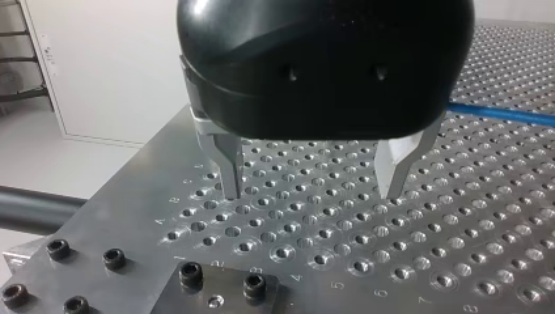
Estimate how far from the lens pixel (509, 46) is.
0.56 metres
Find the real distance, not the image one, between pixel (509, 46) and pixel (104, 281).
0.59 metres
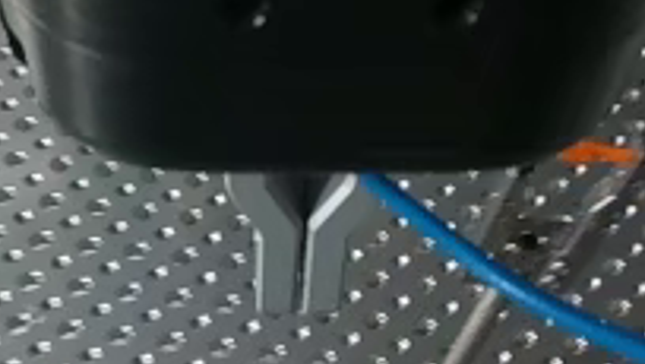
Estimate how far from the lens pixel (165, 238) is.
0.40 metres
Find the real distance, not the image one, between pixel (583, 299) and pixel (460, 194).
0.07 metres
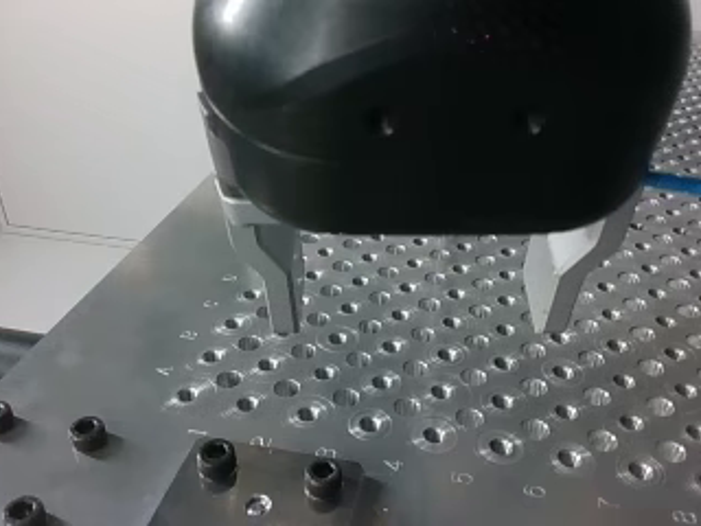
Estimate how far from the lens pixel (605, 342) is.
0.24 metres
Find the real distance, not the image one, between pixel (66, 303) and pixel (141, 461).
1.33 metres
